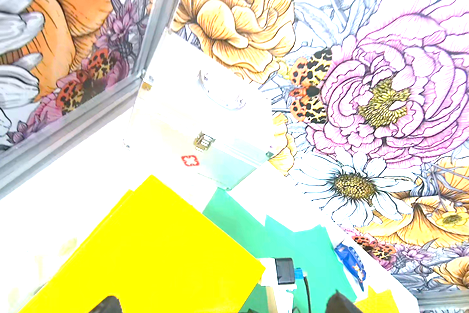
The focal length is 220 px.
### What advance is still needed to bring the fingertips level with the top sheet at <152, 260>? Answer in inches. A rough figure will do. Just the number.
6

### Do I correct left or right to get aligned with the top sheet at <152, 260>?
left

